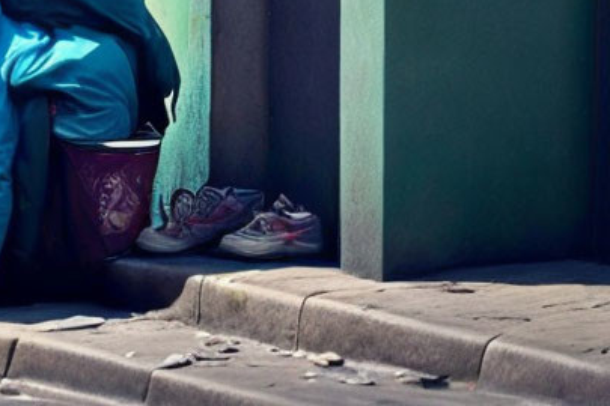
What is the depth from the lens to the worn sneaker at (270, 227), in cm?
1271.1
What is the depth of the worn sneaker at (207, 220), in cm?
1290.6
